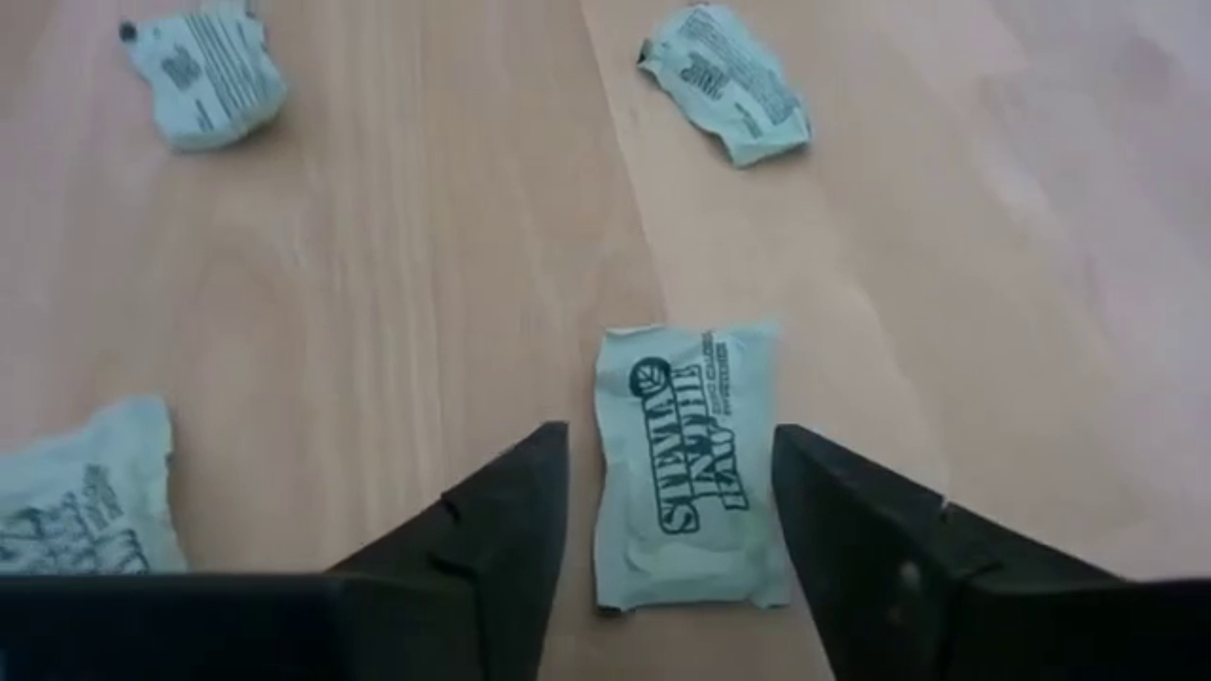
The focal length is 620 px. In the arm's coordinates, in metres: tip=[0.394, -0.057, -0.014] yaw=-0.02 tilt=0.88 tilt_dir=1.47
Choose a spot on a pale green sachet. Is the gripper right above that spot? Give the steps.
Pale green sachet: pixel (687, 541)
Spot straight below the gripper: (666, 452)
Gap right in the picture ≈ 0.003 m
Gap up in the picture ≈ -0.016 m
Picture right, in the arm's axes = (cos(yaw), sin(yaw)) = (cos(-0.02), sin(-0.02)) = (1.000, -0.020)
Picture up, in the arm's axes = (-sin(yaw), cos(yaw)) = (0.020, 1.000)
Move = gap right * picture right + gap up * picture up = 0.003 * (1.000, -0.020) + (-0.016) * (0.020, 1.000) = (0.003, -0.016) m
Goal = tip + move = (0.394, -0.057) + (0.003, -0.016) = (0.397, -0.073) m
Length of the move = sqrt(0.003^2 + (-0.016)^2) = 0.016 m
Lined up (within 0.02 m)? 0.016 < 0.02, so yes
